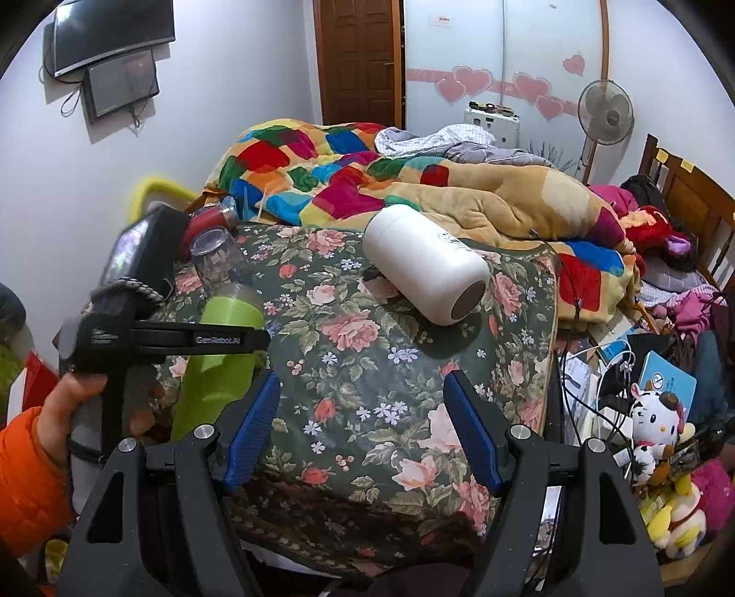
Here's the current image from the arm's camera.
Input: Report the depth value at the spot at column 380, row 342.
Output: 11.6 in, roughly.
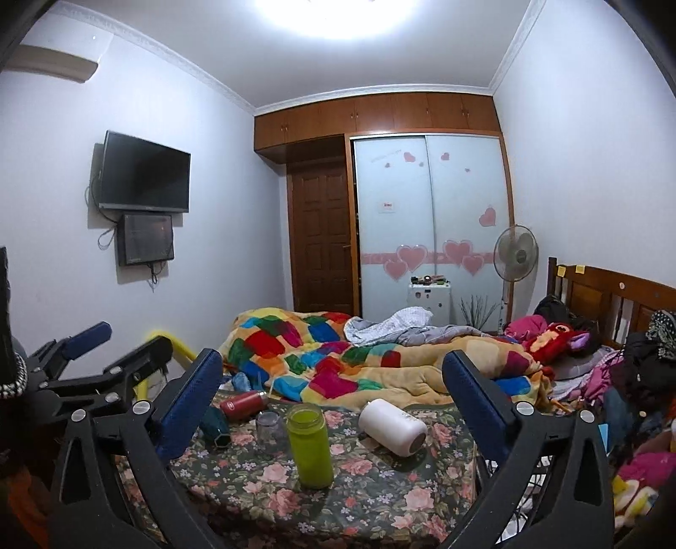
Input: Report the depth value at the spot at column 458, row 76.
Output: 65.8 in, roughly.
